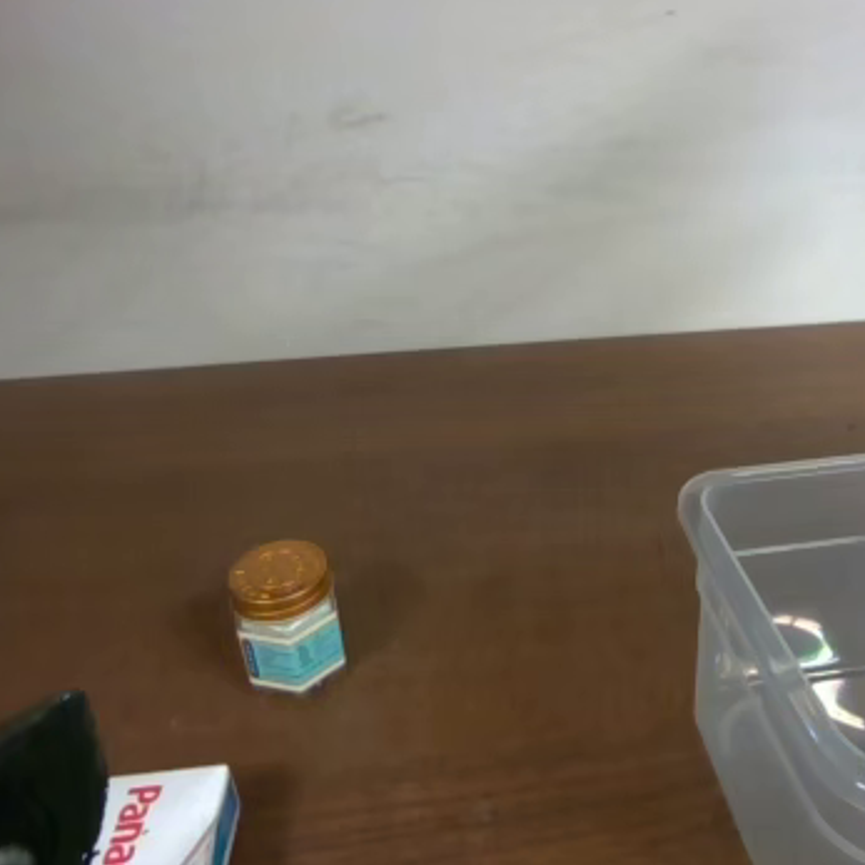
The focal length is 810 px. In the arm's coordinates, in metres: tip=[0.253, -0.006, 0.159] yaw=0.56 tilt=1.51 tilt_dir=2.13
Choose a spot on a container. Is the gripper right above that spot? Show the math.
Container: pixel (280, 579)
Where the gripper would land: below the picture
Offset right in the picture ≈ -0.087 m
Offset up in the picture ≈ 0.176 m
Picture right, in the arm's axes = (cos(yaw), sin(yaw)) = (cos(0.56), sin(0.56)) = (0.847, 0.531)
Picture up, in the arm's axes = (-sin(yaw), cos(yaw)) = (-0.531, 0.847)
Move = offset right × picture right + offset up × picture up = -0.087 × (0.847, 0.531) + 0.176 × (-0.531, 0.847) = (-0.167, 0.103) m
New position = tip + move = (0.253, -0.006) + (-0.167, 0.103) = (0.086, 0.097) m
Length of the move = √((-0.167)² + 0.103²) = 0.196 m
Lined up (within 0.02 m)? 0.196 ≥ 0.02, so no
